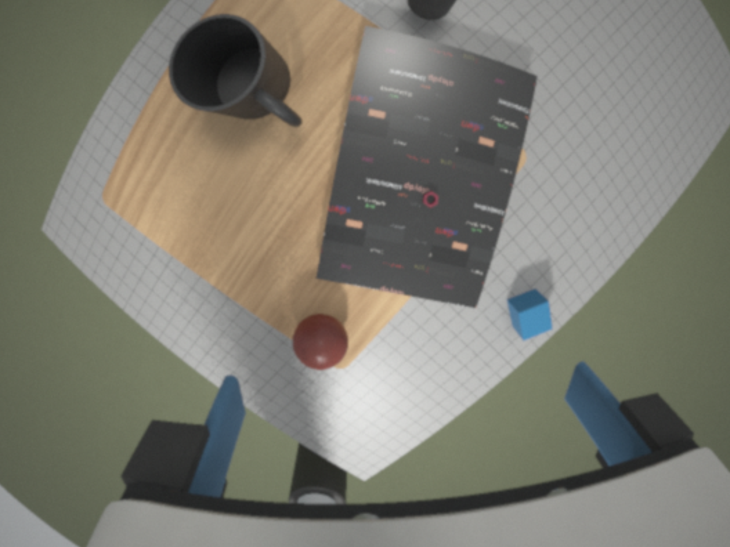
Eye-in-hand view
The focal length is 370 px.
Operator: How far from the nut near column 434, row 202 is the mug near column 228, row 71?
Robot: about 23.6cm
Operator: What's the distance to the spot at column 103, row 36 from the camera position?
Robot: about 94.1cm
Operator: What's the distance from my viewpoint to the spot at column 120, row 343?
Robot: about 136.4cm
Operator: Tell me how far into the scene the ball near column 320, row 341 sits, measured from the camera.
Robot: about 34.5cm
